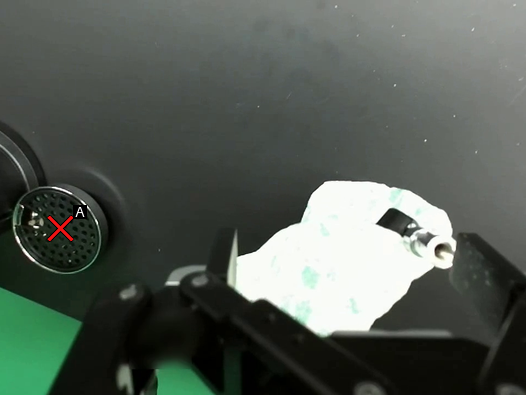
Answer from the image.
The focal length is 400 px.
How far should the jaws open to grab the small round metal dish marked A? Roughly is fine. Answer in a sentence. It's about 93 mm across.
